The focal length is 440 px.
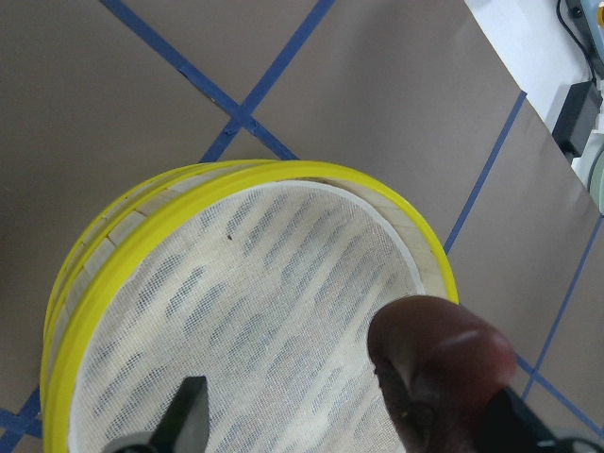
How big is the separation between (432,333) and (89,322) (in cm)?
12.3

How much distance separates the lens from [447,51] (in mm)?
412

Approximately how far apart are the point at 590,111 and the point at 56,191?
68.5cm

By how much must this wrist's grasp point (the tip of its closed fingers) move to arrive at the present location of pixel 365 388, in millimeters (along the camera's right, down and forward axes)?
(26, 46, 119)

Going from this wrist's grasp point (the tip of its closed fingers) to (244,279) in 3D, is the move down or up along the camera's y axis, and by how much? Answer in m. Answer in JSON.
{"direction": "up", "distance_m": 0.030}

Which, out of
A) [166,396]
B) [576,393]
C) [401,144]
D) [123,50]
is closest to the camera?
[166,396]

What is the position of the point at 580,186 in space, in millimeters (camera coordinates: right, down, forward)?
(349, -50, 553)

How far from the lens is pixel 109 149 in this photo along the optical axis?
271 mm

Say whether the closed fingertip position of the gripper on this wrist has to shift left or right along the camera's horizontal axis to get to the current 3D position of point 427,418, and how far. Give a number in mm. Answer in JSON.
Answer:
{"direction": "right", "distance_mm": 26}

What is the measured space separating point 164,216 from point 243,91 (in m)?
0.166

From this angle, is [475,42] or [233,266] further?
[475,42]

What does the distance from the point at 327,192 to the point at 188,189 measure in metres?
0.074

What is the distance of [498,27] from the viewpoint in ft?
1.767

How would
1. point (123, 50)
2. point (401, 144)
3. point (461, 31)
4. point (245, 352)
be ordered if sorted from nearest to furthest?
point (245, 352), point (123, 50), point (401, 144), point (461, 31)

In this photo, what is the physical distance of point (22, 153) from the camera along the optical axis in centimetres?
24.8

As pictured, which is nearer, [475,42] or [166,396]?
[166,396]

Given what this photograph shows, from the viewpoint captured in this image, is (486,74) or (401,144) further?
(486,74)

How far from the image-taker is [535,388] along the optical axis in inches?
21.26

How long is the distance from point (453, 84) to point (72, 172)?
340mm

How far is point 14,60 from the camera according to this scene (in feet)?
0.795

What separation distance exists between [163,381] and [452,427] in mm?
141

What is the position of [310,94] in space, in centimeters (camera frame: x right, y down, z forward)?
(0.4, -10.2, 34.1)

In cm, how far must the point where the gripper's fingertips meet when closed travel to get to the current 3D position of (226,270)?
8.9

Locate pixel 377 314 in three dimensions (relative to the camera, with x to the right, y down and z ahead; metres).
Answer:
(0.028, 0.035, 0.172)

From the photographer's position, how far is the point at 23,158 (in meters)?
0.249

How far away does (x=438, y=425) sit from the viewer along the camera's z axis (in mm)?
134

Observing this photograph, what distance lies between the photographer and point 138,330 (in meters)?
0.203
